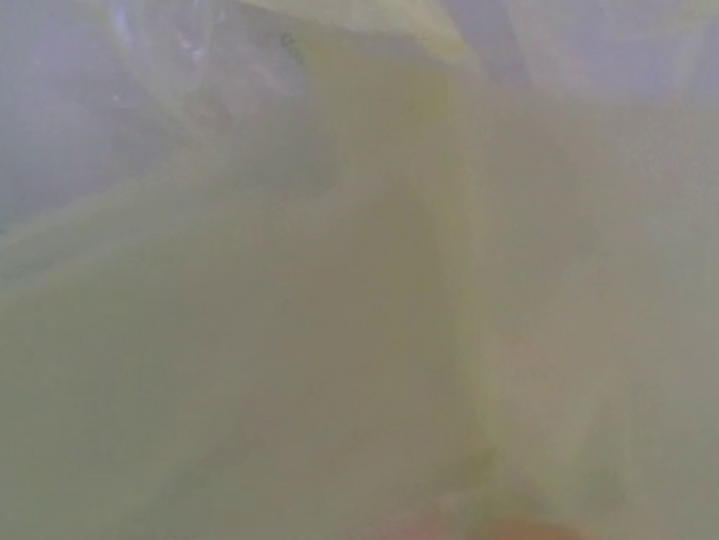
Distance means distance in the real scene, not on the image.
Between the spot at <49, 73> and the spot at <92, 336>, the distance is 2.9 inches.
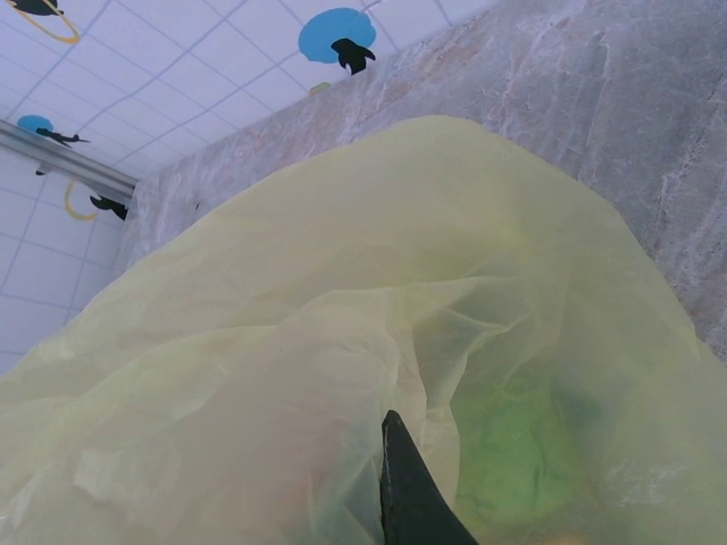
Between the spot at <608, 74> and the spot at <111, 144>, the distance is 28.3 inches.
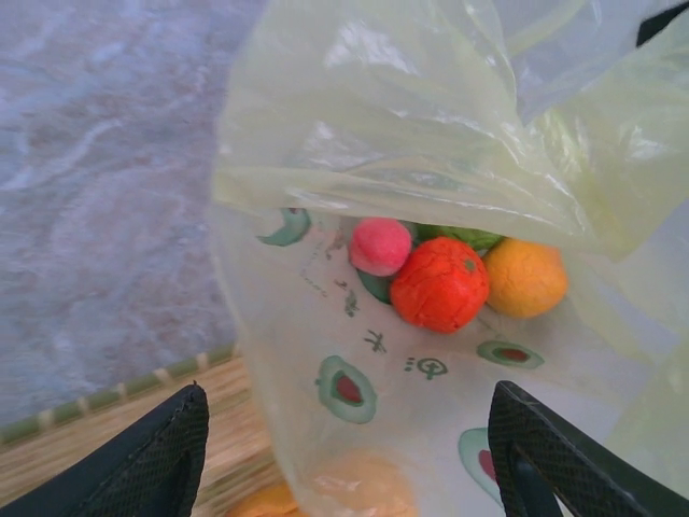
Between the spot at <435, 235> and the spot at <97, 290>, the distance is 8.4 inches.
